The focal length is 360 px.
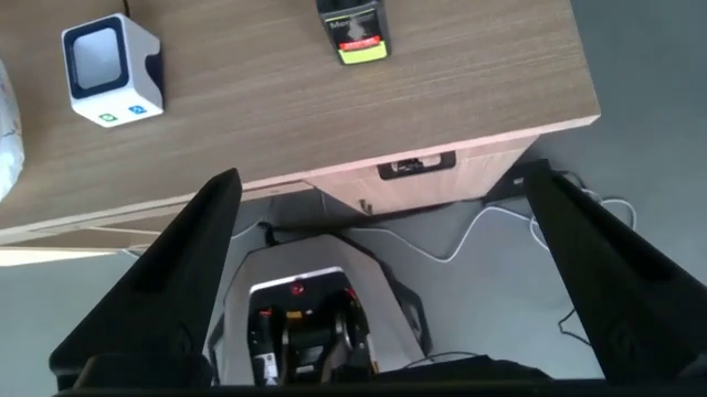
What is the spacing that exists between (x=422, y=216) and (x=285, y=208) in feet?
1.39

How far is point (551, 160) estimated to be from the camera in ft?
3.33

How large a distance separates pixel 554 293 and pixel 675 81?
2.192ft

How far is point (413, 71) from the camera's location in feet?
1.35

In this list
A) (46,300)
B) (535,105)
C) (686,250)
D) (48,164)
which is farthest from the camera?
(46,300)

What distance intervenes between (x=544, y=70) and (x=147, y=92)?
462 millimetres

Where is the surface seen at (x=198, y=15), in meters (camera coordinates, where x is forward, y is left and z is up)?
(0.490, 0.211, 0.247)

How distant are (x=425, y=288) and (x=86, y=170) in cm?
84.7

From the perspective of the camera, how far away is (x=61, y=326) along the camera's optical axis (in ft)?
4.23

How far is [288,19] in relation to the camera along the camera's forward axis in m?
0.46

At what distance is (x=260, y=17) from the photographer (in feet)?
1.53

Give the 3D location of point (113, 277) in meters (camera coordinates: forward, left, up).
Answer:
(1.283, 0.857, -0.288)

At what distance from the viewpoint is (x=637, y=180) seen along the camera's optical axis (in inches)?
37.94

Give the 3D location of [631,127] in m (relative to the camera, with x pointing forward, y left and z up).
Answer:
(0.986, -0.759, 0.191)

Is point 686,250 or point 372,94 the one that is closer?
point 372,94

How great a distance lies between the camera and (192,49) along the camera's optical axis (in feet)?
1.58

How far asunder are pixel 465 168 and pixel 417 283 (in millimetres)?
562

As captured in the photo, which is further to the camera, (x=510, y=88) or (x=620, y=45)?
(x=620, y=45)

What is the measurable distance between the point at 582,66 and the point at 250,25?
1.291 ft

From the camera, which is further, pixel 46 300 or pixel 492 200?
pixel 46 300

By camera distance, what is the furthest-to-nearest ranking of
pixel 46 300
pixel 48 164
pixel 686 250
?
pixel 46 300
pixel 686 250
pixel 48 164

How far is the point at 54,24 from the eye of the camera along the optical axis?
21.57 inches

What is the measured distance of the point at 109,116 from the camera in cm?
45.7
